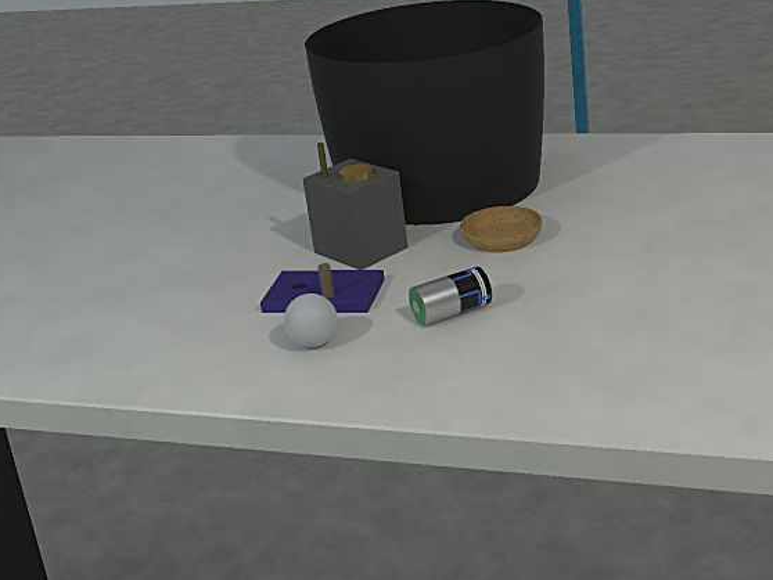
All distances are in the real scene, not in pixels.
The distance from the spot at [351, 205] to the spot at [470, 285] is 15 cm.
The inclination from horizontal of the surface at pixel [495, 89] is 87°.
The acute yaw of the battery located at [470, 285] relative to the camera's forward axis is 68°.
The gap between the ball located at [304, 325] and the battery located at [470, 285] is 6 cm.
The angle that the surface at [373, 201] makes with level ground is 90°.
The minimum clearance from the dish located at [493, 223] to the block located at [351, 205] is 5 cm.
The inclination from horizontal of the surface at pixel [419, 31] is 87°.
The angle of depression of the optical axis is 26°.
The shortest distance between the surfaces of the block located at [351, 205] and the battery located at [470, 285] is 11 cm.
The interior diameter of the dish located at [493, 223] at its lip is 7 cm.
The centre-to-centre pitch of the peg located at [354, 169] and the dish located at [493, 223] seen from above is 13 cm.
